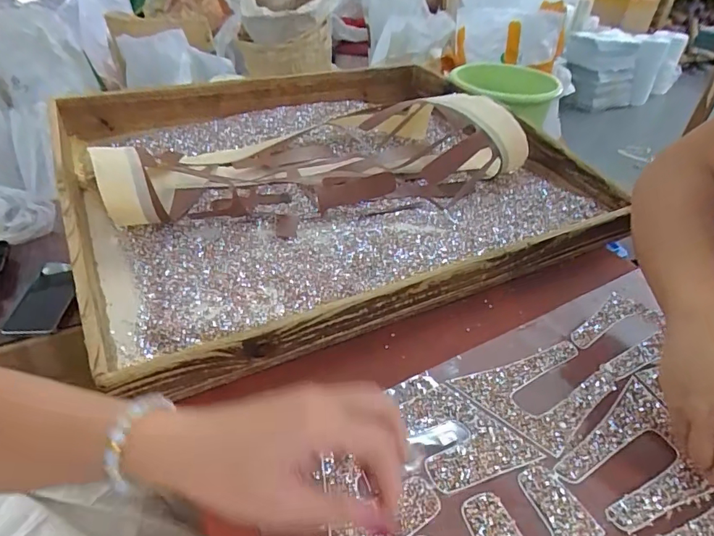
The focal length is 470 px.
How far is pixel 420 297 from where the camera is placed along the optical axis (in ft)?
1.700

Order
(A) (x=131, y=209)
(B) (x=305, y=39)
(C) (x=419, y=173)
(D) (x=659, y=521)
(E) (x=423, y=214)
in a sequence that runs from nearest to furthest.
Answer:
(D) (x=659, y=521) < (A) (x=131, y=209) < (E) (x=423, y=214) < (C) (x=419, y=173) < (B) (x=305, y=39)

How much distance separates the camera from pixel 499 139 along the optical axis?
70.1cm

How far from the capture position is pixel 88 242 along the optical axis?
57.9 centimetres

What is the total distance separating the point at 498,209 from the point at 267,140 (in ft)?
1.373

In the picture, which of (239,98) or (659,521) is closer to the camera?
(659,521)

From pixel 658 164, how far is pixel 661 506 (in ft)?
1.141

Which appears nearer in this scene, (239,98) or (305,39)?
(239,98)

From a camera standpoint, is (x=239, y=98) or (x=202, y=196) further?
(x=239, y=98)

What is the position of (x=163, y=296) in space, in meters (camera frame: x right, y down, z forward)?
(-0.212, 0.032, 0.514)

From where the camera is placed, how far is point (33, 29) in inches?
58.00

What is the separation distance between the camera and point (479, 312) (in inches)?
21.56

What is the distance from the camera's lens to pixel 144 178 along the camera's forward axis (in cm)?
55.1

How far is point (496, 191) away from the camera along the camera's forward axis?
744 mm

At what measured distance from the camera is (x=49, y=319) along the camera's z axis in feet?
2.287

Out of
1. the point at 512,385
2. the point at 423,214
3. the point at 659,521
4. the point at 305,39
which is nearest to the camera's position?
the point at 659,521

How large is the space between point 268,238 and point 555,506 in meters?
0.431

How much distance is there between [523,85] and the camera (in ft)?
4.209

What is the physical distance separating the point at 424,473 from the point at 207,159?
0.600 metres

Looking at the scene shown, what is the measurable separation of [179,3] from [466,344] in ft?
7.580

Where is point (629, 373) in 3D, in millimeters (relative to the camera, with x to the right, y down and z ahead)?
(278, 107, 478)

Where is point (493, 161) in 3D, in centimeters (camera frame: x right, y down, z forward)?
(21.2, -16.5, 72.7)

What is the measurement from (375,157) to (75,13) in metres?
2.126
